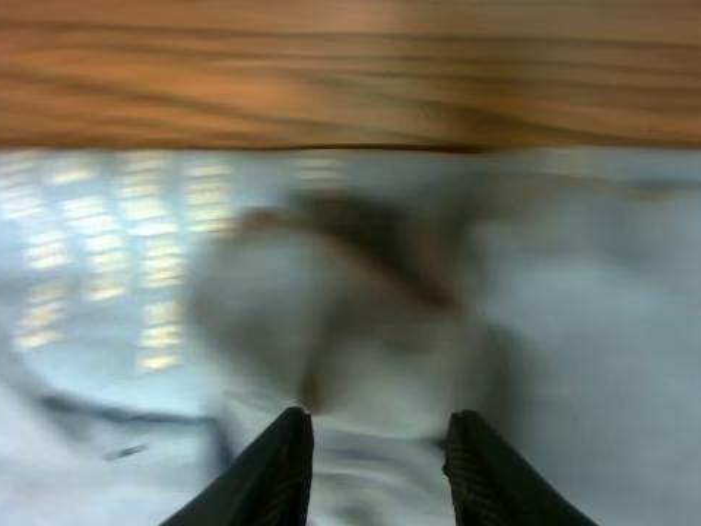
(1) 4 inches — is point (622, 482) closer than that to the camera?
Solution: Nope.
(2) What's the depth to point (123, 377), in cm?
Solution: 16 centimetres.
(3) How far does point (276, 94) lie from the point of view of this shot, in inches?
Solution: 5 inches.
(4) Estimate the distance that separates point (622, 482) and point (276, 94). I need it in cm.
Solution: 15 centimetres.
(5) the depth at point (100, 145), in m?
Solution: 0.15 metres.
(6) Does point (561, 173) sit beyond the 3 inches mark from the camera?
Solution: Yep.
